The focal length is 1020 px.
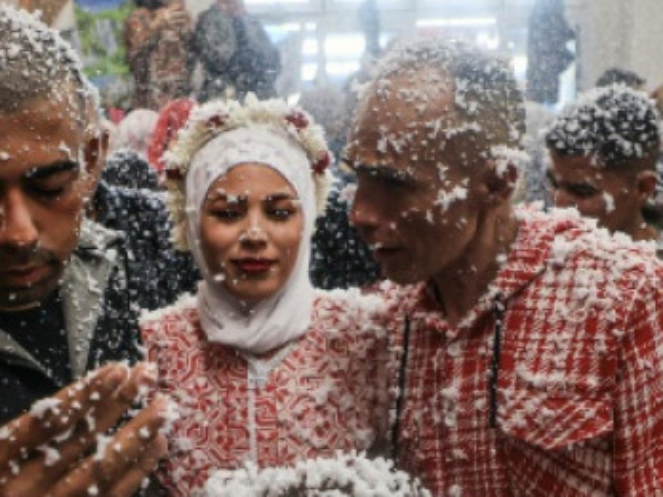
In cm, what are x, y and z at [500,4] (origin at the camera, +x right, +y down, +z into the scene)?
(184, -267, 1163)

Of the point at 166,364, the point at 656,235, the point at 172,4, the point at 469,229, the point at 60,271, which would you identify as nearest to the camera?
the point at 60,271

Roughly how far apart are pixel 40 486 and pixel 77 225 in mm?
468

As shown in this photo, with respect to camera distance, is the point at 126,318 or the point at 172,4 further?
the point at 172,4

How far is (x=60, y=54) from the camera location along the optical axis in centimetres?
138

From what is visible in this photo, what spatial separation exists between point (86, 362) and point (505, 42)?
10.8 meters

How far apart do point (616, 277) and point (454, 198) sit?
0.87 ft

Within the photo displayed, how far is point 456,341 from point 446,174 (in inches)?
10.8

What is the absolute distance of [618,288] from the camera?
5.06 ft

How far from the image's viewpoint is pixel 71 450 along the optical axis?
3.20ft

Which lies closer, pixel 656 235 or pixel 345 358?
pixel 345 358

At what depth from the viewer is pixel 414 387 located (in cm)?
170

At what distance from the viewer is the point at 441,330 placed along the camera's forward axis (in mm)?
1671

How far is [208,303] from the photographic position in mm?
2014

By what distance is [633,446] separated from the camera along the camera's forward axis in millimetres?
1501

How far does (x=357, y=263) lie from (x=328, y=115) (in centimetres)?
338

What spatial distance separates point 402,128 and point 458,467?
0.54 m

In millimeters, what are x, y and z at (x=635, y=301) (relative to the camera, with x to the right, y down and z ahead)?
(444, 81, 1532)

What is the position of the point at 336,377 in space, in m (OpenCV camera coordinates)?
(0.01, 0.25, 1.95)

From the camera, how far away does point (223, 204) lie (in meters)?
2.05

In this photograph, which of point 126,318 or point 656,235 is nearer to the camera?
point 126,318

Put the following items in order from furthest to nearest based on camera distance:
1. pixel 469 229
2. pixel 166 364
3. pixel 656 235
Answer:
1. pixel 656 235
2. pixel 166 364
3. pixel 469 229

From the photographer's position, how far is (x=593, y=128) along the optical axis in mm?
3068
